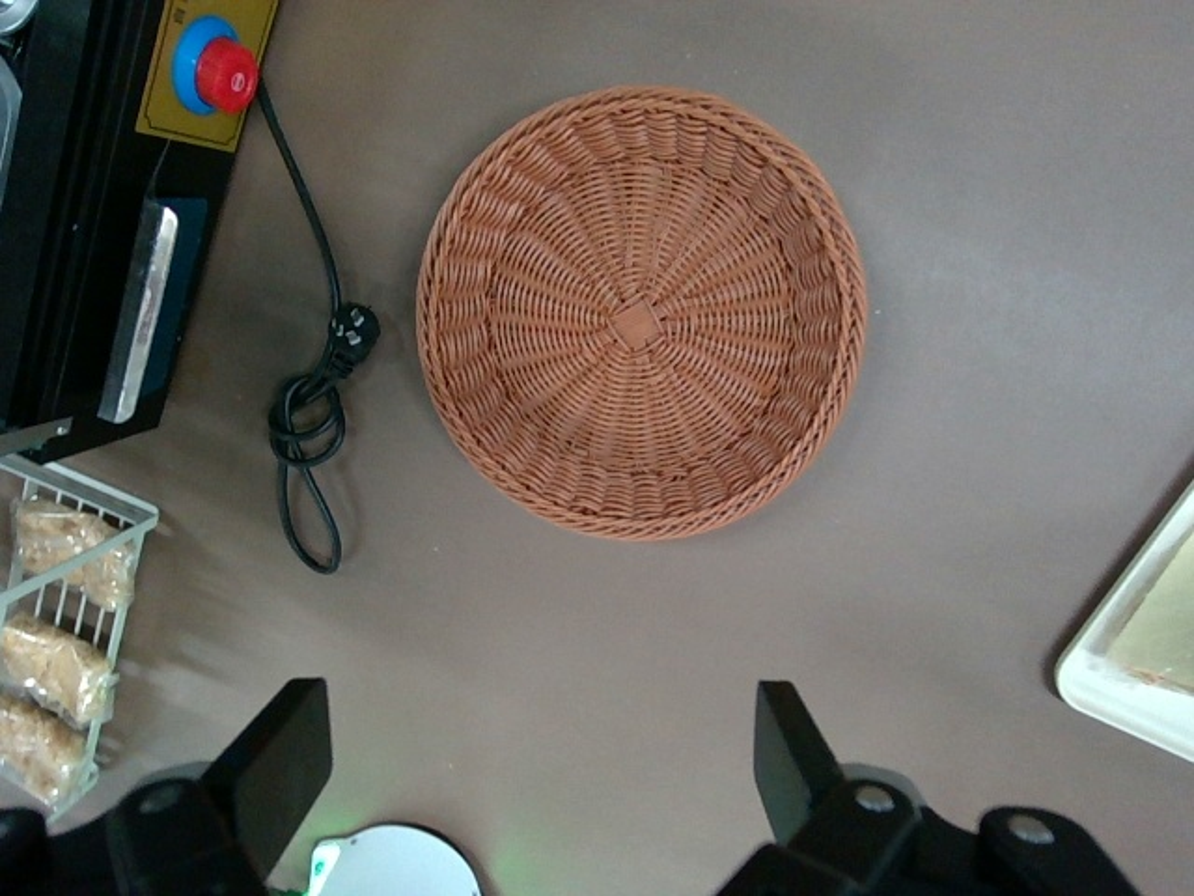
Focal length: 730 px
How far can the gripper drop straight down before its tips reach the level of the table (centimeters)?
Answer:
39.1 cm
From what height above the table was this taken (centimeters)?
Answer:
53.1 cm
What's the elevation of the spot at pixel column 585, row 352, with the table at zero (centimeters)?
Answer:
1.6 cm
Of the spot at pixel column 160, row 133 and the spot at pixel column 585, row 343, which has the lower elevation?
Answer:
the spot at pixel column 585, row 343
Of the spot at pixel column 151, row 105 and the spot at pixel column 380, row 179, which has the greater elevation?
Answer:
the spot at pixel column 151, row 105
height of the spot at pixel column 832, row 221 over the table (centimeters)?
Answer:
5.5 cm
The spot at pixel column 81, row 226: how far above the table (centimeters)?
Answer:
13.0 cm
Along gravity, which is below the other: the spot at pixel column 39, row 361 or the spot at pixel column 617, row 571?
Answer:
the spot at pixel column 617, row 571
